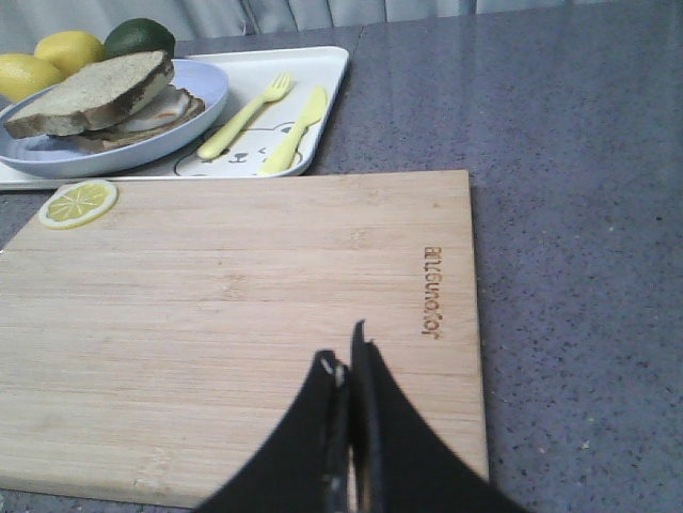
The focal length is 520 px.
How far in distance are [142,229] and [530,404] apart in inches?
10.75

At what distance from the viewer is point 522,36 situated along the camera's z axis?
577 millimetres

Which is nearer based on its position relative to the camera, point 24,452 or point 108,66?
point 24,452

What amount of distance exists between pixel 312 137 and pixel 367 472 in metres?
0.409

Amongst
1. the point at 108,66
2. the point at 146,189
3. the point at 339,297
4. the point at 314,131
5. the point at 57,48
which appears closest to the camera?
the point at 339,297

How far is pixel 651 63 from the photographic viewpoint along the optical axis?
0.489 m

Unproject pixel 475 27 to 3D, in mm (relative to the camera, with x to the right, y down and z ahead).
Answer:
(160, -253, 618)

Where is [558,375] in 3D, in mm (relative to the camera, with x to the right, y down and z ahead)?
(108, 64, 259)

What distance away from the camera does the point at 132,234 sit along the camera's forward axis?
0.368 meters

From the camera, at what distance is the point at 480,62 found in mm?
541

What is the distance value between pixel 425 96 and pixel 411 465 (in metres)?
0.469

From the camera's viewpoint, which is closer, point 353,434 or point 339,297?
point 353,434

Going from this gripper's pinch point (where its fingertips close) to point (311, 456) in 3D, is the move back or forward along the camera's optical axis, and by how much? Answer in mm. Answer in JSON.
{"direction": "back", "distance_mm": 43}

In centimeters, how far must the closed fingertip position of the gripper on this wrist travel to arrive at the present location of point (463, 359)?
15.0

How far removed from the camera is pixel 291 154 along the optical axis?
17.32 inches

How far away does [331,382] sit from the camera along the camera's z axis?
0.314 ft

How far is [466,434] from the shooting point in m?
0.226

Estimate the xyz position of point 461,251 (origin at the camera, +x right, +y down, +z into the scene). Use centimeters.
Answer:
(7.3, 0.4, 30.9)

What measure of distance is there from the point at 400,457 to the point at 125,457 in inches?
8.20

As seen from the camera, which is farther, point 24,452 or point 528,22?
point 528,22

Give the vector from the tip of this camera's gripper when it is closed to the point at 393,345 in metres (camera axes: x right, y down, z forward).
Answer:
(0.025, 0.019, 0.148)

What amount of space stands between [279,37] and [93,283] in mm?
469

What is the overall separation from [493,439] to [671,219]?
0.194 meters

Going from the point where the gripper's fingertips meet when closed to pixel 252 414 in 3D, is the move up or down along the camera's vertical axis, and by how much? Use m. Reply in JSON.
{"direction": "down", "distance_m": 0.048}

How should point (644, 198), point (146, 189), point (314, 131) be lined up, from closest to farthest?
point (644, 198)
point (146, 189)
point (314, 131)

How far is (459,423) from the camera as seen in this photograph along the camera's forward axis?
22.9 centimetres

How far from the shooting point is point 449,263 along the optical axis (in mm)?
304
